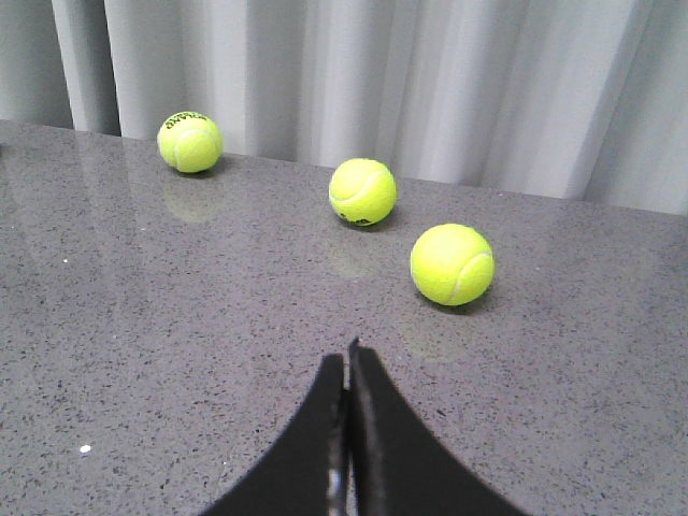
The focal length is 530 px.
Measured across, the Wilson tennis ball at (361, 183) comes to 6.6 cm.
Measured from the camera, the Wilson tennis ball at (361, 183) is 50.5 cm away.
